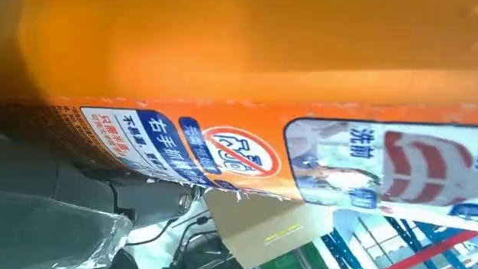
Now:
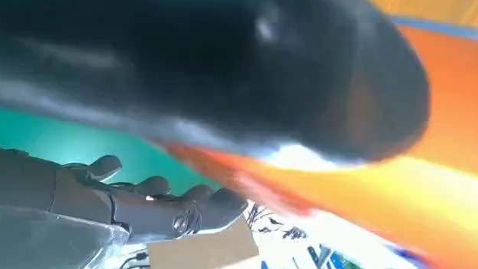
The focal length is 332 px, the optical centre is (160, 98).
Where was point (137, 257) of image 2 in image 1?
[198, 222]
